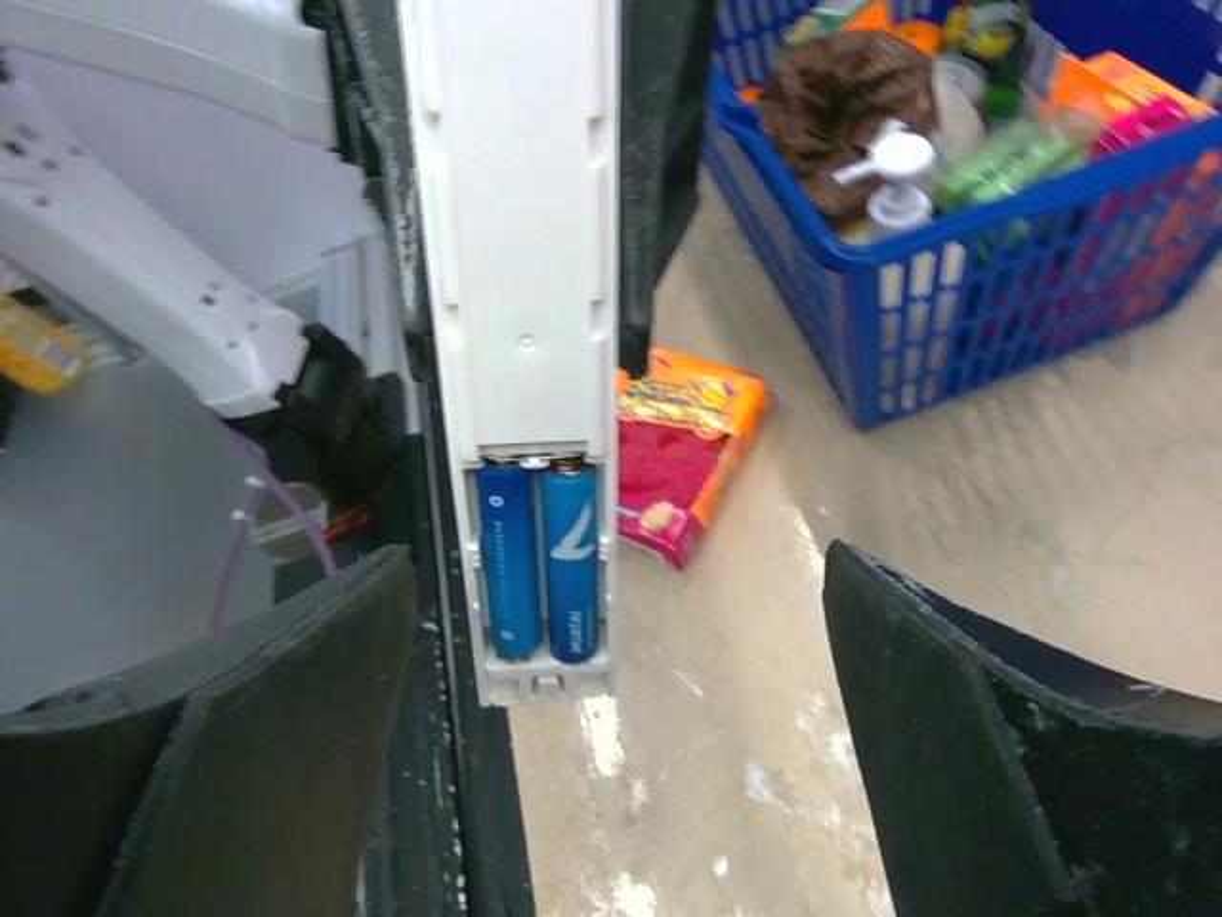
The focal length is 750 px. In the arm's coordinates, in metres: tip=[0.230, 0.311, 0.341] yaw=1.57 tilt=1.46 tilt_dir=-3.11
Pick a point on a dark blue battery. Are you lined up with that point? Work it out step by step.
Dark blue battery: pixel (506, 486)
Spot straight below the gripper: (619, 560)
Offset right in the image ≈ -0.013 m
Offset up in the image ≈ 0.002 m
Image right, in the arm's axes = (cos(yaw), sin(yaw)) = (cos(1.57), sin(1.57)) = (0.001, 1.000)
Image up, in the arm's axes = (-sin(yaw), cos(yaw)) = (-1.000, 0.001)
Move = offset right × image right + offset up × image up = -0.013 × (0.001, 1.000) + 0.002 × (-1.000, 0.001) = (-0.002, -0.013) m
Target = tip + move = (0.230, 0.311) + (-0.002, -0.013) = (0.228, 0.298) m
Distance to move = √((-0.002)² + (-0.013)²) = 0.013 m
Lined up (within 0.02 m)? 0.013 < 0.02, so yes
